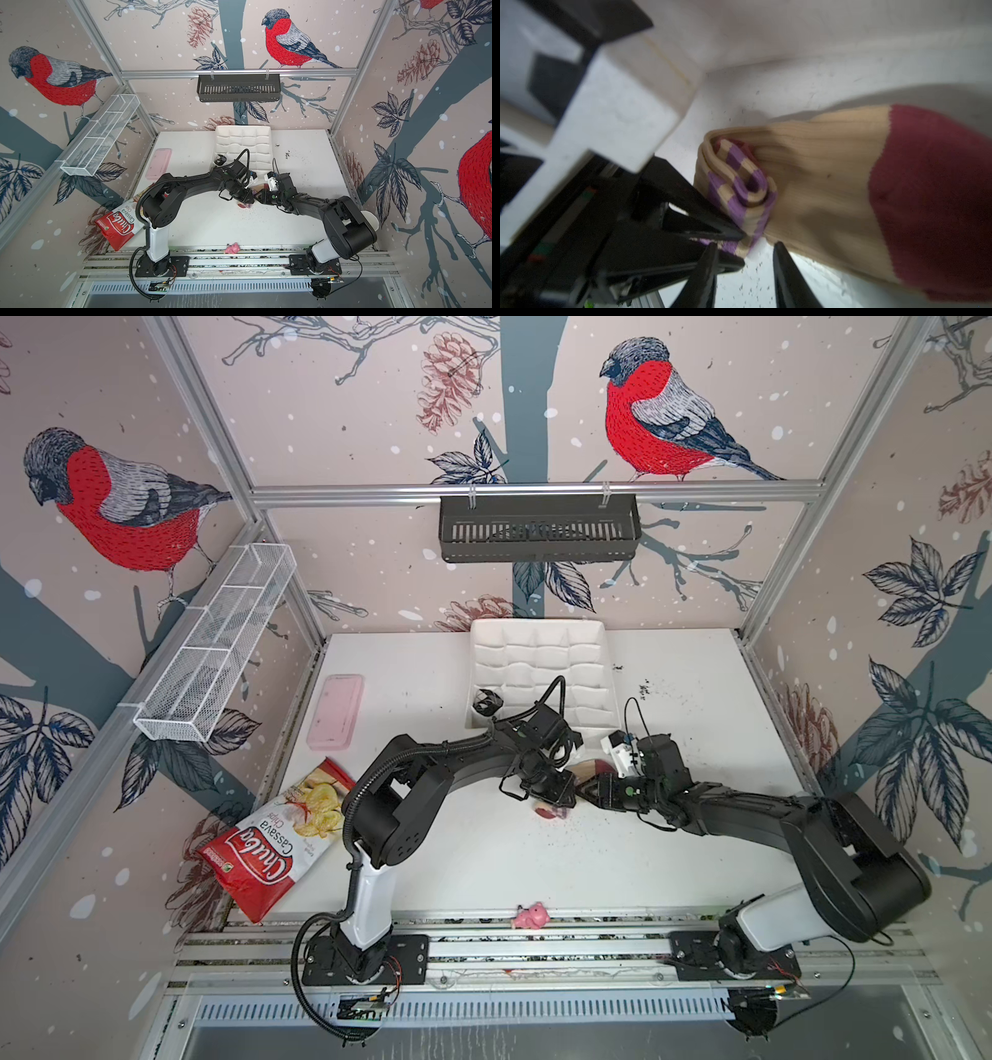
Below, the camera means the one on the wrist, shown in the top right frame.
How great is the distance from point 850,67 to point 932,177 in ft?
0.204

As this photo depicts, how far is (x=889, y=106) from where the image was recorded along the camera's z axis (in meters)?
0.077

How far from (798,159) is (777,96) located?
49mm

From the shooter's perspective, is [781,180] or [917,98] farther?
[781,180]

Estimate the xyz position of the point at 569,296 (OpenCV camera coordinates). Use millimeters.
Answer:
(-61, 47, 60)

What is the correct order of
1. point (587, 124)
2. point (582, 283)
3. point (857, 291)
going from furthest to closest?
point (857, 291) → point (582, 283) → point (587, 124)

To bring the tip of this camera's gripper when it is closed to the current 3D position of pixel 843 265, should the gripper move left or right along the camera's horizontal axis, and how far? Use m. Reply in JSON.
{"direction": "right", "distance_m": 0.054}

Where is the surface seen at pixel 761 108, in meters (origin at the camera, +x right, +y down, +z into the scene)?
(0.014, -0.033, 0.142)

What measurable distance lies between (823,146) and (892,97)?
0.124 ft

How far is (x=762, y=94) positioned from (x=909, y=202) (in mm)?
109

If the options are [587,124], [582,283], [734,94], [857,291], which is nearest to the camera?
[587,124]

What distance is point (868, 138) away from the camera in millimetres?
85

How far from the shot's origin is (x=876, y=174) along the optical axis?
0.084 m

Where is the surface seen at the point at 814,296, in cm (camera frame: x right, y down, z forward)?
(2.5, 4.7, 6.0)

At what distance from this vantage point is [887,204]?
0.080m

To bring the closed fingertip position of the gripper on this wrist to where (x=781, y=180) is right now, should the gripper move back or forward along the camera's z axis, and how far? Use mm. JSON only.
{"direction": "forward", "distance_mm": 24}

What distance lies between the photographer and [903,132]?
0.247 ft

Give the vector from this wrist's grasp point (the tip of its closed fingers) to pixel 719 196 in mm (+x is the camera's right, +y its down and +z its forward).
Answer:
(-14, -26, 7)

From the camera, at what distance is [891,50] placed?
0.275 ft

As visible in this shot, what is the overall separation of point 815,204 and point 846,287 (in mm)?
45

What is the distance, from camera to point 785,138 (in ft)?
0.370

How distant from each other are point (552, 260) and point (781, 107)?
0.137 meters

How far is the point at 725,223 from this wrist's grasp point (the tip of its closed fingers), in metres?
0.023

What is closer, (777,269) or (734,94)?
(777,269)

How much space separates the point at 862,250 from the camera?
0.277 ft

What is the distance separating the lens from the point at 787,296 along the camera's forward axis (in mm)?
63

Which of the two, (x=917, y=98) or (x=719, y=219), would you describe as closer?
(x=917, y=98)
